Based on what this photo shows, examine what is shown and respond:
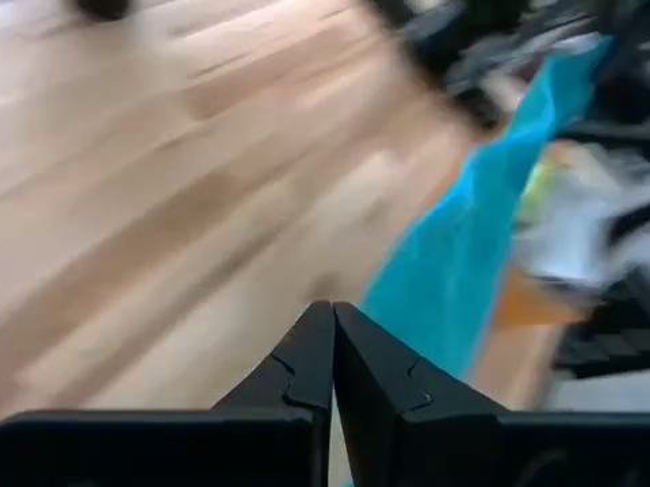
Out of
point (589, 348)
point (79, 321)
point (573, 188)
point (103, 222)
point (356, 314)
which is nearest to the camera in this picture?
point (356, 314)

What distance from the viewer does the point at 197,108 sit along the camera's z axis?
432 millimetres

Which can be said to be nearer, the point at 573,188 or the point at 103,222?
the point at 103,222

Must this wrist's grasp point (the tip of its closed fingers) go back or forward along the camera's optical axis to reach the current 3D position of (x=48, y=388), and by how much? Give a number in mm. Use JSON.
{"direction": "forward", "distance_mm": 167}

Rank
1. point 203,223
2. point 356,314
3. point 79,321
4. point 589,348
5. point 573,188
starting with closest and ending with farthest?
1. point 356,314
2. point 79,321
3. point 203,223
4. point 573,188
5. point 589,348

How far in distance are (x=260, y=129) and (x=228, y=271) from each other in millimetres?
170

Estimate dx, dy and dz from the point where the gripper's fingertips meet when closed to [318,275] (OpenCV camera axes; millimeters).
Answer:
(-10, 11, 320)

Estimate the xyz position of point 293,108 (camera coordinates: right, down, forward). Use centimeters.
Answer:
(-3.7, -15.4, 50.3)

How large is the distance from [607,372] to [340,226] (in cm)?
61.4

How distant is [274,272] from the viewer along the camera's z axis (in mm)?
404

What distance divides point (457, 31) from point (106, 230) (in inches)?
21.85

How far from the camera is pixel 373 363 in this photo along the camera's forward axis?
0.07 metres

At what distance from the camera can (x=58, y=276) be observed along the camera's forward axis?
30.7cm

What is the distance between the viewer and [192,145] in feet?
1.35

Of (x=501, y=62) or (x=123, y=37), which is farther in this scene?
(x=501, y=62)

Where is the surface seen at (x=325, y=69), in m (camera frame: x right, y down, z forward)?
(0.000, -0.222, 0.562)

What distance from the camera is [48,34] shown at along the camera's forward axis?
378 mm

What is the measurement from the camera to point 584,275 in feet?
1.76

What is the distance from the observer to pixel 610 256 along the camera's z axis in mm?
626

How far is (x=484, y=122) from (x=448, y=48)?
0.12 meters

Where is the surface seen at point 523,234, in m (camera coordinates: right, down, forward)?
(0.234, -0.010, 0.534)

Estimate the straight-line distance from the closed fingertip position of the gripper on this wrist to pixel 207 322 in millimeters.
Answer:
266

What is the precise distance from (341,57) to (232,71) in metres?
0.18

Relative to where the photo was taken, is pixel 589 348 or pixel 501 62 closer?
pixel 501 62

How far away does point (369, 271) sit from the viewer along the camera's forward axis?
465 millimetres

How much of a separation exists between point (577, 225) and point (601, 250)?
0.09 m

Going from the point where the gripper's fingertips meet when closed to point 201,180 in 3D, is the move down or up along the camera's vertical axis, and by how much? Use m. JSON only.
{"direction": "up", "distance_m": 0.079}
